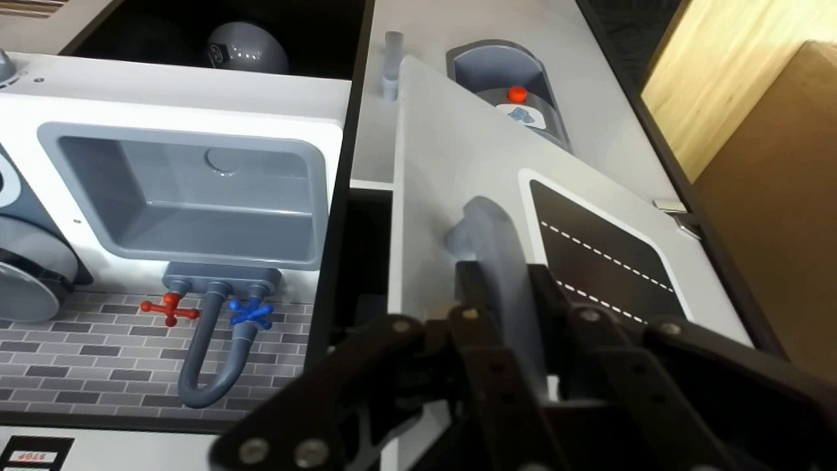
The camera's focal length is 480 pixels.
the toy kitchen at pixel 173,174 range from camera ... 22 in
